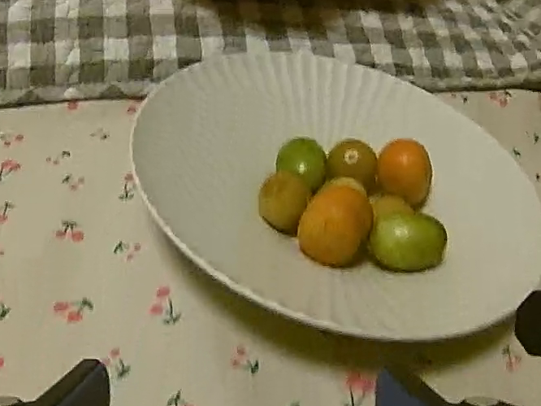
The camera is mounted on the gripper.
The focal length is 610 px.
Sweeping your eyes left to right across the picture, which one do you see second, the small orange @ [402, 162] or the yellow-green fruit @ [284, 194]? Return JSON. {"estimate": "the small orange"}
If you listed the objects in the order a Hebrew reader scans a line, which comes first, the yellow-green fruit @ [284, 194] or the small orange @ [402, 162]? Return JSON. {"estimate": "the small orange"}
